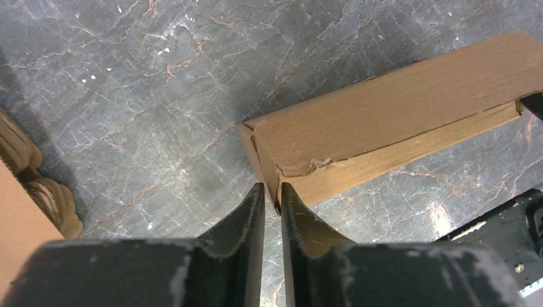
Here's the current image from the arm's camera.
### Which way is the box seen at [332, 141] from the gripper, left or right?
Right

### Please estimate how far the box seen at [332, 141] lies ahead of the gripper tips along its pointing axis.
2.0 cm

